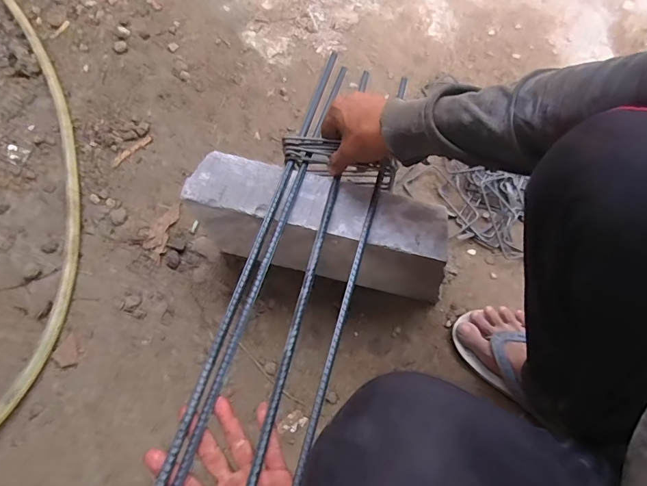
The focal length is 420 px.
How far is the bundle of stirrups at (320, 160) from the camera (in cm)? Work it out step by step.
Opposite edges: (282, 146), (395, 174)
True size ≈ 14.9 cm
Size in pixels = √((395 − 282)² + (174 − 146)²) = 116 px
Depth = focal length × true size ÷ size in pixels = 420 × 14.9 ÷ 116 = 53.9 cm
